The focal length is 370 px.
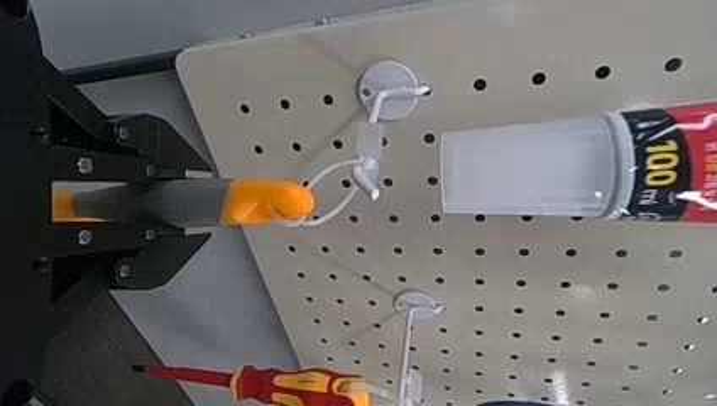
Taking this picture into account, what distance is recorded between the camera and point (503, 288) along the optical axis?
26.9 centimetres

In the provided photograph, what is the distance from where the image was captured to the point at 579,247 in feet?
0.77

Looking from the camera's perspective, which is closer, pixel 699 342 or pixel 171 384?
pixel 699 342

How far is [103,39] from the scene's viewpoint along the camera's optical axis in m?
0.26

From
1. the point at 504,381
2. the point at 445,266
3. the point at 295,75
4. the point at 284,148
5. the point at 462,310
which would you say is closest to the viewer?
the point at 295,75

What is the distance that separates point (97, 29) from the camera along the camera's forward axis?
254 mm

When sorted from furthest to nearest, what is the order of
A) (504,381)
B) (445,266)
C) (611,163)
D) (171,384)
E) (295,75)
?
(171,384)
(504,381)
(445,266)
(295,75)
(611,163)

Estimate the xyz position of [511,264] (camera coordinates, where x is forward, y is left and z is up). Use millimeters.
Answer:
(255, -105, -40)

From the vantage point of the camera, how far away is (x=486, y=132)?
4.84 inches

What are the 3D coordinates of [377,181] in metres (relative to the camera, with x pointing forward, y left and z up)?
(0.242, -0.011, 0.017)

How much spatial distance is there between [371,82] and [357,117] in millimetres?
24

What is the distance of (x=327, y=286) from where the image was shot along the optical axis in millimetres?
311

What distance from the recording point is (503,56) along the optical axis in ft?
0.61

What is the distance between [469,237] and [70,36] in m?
0.32

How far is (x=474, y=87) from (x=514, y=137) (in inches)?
3.49

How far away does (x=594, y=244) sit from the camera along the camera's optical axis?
0.760 ft

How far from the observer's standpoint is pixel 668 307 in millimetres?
246

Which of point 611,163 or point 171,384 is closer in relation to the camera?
point 611,163

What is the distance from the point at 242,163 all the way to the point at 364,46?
0.391 feet

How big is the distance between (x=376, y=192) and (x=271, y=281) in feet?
0.74

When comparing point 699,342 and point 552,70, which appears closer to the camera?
point 552,70

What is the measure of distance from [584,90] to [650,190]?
10.2cm

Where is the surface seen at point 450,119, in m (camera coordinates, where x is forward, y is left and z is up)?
(0.208, -0.051, 0.050)
